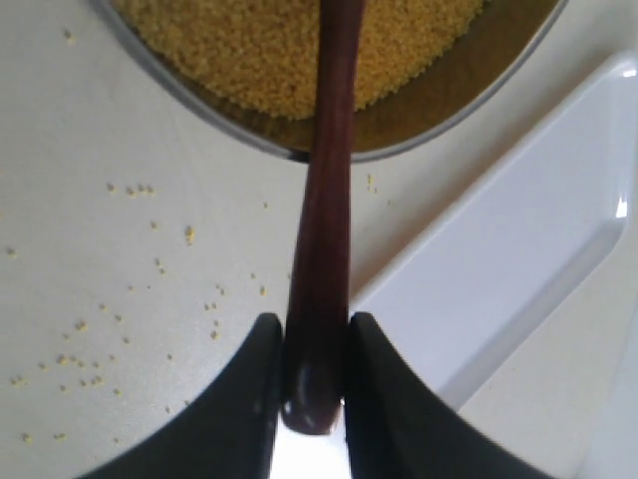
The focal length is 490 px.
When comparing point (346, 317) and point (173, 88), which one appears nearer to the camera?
point (173, 88)

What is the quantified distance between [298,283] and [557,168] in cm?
25.7

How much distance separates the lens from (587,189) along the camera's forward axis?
1.131 feet

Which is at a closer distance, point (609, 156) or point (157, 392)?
point (157, 392)

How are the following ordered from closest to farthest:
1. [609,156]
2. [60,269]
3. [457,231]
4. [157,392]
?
[60,269] < [157,392] < [457,231] < [609,156]

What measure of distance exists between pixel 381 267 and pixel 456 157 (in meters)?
0.067

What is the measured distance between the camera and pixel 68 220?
151 mm

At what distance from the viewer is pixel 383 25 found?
12.7 centimetres

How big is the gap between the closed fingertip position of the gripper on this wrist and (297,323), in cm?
2.0

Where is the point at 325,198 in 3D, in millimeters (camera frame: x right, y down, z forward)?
(2, -4, 106)

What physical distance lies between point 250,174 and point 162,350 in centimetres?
8.0

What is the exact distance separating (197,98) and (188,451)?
0.184 feet

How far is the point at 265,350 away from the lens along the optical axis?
96 mm

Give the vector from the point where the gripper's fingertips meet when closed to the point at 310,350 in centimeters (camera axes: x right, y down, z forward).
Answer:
(-0.1, -0.4, -1.8)

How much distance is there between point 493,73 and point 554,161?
0.192 m

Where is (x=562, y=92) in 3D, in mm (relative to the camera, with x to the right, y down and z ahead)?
(135, -69, 272)

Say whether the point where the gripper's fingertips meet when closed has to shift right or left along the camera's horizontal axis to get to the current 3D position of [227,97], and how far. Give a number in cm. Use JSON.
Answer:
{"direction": "left", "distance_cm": 1.9}

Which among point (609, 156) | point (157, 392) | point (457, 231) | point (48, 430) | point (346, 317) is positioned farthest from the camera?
point (609, 156)

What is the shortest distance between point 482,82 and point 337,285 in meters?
0.071

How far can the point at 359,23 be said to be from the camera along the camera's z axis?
4.54 inches

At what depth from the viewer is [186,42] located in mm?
100

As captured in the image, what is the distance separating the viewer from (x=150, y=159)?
0.157 metres

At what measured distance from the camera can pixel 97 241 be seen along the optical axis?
16.0cm

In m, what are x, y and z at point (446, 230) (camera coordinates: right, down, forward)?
(0.070, 0.006, 0.268)

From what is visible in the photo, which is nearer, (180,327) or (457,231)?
(180,327)

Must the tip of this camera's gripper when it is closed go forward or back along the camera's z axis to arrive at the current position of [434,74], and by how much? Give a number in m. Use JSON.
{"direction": "forward", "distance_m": 0.020}

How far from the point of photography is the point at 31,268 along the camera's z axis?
15.2 centimetres
